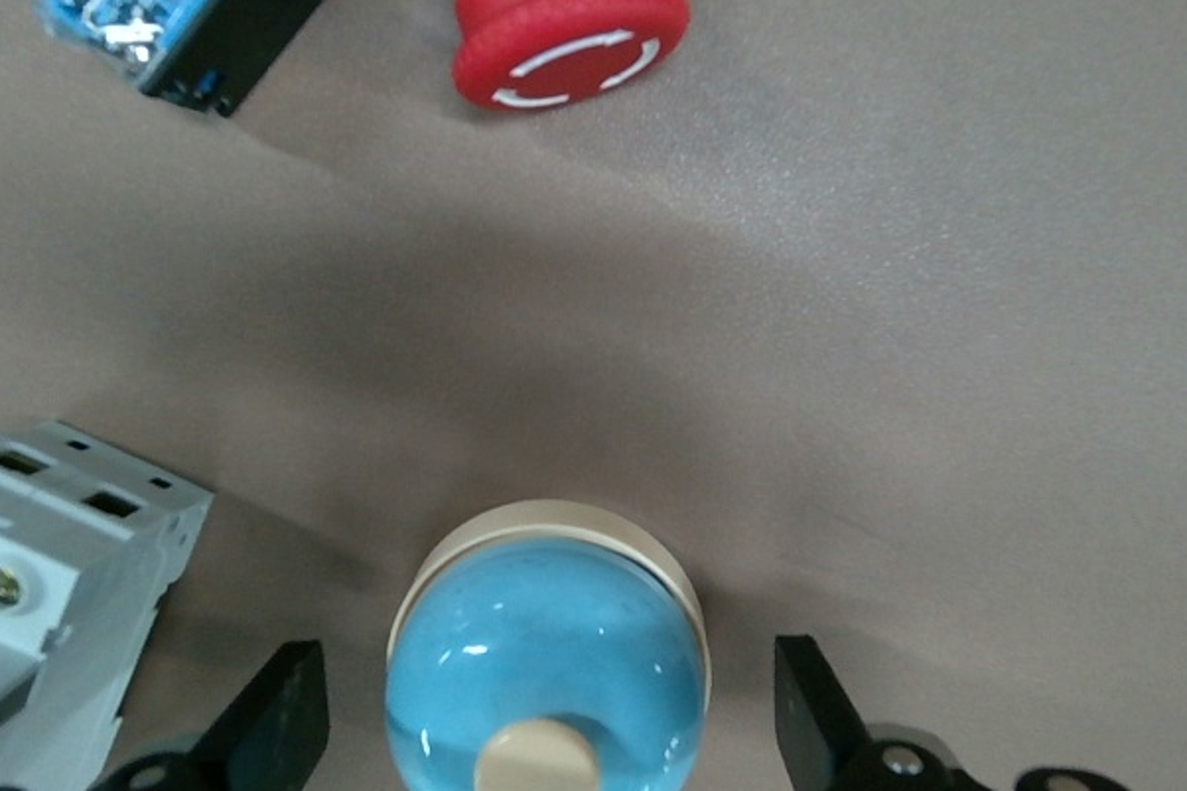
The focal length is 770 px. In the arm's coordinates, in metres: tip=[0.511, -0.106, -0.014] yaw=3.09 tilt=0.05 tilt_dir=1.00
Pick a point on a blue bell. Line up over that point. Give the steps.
Blue bell: at (547, 677)
Going straight down, the gripper lands at: (549, 651)
Offset right in the image ~ 0.004 m
Offset up in the image ~ 0.018 m (measured parallel to the ground, though from here the point appears below the landing spot)
Image right, in the arm's axes = (cos(yaw), sin(yaw)) = (cos(3.09), sin(3.09)) = (-0.999, 0.052)
Image up, in the arm's axes = (-sin(yaw), cos(yaw)) = (-0.052, -0.999)
Move = offset right * image right + offset up * image up = 0.004 * (-0.999, 0.052) + 0.018 * (-0.052, -0.999) = (-0.005, -0.018) m
Target = tip + move = (0.511, -0.106) + (-0.005, -0.018) = (0.506, -0.124) m
Length of the move = sqrt((-0.005)**2 + (-0.018)**2) = 0.019 m
Already lined up (within 0.02 m)? 0.019 < 0.02, so yes
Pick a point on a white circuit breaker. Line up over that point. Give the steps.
White circuit breaker: at (54, 537)
Going straight down, the gripper lands at: (549, 651)
Offset right in the image ~ -0.072 m
Offset up in the image ~ 0.042 m
Image right, in the arm's axes = (cos(yaw), sin(yaw)) = (cos(3.09), sin(3.09)) = (-0.999, 0.052)
Image up, in the arm's axes = (-sin(yaw), cos(yaw)) = (-0.052, -0.999)
Move = offset right * image right + offset up * image up = -0.072 * (-0.999, 0.052) + 0.042 * (-0.052, -0.999) = (0.070, -0.046) m
Target = tip + move = (0.511, -0.106) + (0.070, -0.046) = (0.581, -0.152) m
Length of the move = sqrt(0.070**2 + (-0.046)**2) = 0.084 m
Already lined up (within 0.02 m)? 0.084 >= 0.02, so no
